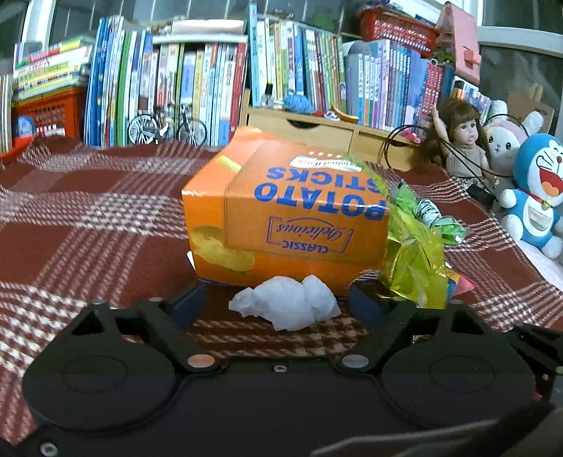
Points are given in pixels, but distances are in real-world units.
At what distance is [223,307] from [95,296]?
0.096 m

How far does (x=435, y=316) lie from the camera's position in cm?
7.9

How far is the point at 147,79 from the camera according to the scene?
0.452 m

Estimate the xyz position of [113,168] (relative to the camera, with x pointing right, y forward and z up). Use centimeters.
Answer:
(-25.5, 34.0, 8.2)

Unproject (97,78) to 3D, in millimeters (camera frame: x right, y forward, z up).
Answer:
(-386, 394, 305)

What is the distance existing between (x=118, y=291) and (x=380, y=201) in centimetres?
18.1

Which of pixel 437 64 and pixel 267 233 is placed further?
pixel 437 64

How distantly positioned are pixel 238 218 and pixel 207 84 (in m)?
0.479

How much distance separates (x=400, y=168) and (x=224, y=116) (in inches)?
17.00

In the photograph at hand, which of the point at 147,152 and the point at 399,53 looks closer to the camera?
the point at 147,152

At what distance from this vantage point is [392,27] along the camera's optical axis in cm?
48.1

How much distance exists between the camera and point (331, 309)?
15.9 centimetres

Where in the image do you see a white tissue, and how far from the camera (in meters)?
(287, 307), 0.151 meters

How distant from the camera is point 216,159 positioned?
15.9 cm

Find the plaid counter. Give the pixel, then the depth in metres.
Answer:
(88,229), 0.208 metres

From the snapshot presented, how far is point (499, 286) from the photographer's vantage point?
8.92 inches

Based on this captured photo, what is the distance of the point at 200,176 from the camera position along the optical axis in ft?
0.473

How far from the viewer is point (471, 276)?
0.240 m

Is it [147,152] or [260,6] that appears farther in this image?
[260,6]
